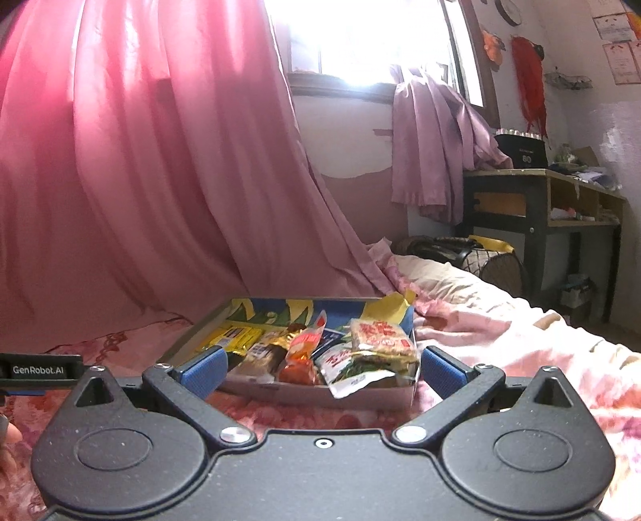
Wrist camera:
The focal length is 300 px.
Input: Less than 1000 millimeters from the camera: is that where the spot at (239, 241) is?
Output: yes
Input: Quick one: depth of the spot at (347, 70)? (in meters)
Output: 0.812 meters
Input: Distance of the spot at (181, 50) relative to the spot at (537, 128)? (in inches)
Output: 61.4 inches
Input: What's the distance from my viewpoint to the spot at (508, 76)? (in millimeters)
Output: 999 millimeters
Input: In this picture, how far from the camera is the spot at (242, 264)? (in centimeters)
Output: 71.7 centimeters
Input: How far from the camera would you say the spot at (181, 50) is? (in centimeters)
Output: 51.5 centimeters
